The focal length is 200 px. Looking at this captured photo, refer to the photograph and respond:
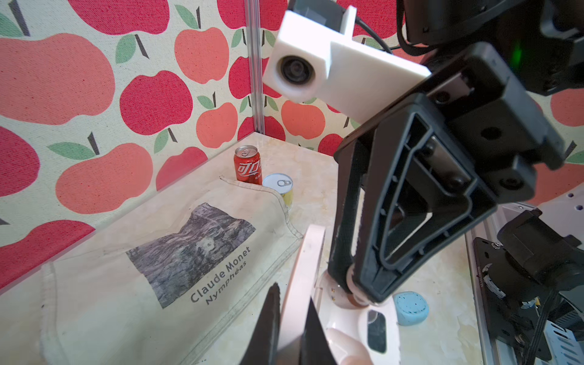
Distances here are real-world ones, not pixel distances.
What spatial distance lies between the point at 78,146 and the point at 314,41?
545 millimetres

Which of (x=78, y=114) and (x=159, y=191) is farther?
(x=159, y=191)

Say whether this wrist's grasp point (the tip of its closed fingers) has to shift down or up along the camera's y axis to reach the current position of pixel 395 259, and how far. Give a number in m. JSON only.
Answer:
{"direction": "up", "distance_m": 0.018}

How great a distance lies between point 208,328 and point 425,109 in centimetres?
36.2

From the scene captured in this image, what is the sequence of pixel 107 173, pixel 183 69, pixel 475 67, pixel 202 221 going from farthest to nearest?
pixel 183 69 > pixel 107 173 > pixel 202 221 > pixel 475 67

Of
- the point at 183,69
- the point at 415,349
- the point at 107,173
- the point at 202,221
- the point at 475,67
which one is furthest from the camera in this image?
the point at 183,69

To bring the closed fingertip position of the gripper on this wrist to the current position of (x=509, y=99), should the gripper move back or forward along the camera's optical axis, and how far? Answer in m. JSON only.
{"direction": "back", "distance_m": 0.020}

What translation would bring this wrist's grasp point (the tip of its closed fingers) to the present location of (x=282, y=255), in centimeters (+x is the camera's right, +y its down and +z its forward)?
(-1.2, 9.2, 31.4)

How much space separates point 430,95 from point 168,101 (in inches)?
24.41

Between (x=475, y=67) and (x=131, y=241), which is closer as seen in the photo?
(x=475, y=67)

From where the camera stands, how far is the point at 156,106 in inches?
20.74

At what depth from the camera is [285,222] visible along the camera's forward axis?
0.440m

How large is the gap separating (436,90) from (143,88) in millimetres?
600

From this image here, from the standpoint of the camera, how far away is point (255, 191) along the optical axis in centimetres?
45.9

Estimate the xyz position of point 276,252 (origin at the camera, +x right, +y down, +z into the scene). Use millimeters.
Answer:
(-24, 137, 406)

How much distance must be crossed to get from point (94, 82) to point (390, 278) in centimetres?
58.8

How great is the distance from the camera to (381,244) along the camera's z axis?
3.42 inches

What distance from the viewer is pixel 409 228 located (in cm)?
10.2

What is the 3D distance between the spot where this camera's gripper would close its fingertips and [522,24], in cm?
16.5

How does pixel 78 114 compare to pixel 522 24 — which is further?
pixel 78 114

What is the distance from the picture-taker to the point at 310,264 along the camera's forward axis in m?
0.085

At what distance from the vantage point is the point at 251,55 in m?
0.743

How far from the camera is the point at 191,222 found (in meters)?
0.413

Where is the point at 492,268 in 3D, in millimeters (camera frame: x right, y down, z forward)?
(367, 152, 367)

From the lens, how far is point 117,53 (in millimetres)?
432

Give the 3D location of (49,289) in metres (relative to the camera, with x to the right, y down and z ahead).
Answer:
(-0.321, 0.140, 0.275)

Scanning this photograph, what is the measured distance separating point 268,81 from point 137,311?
302 mm
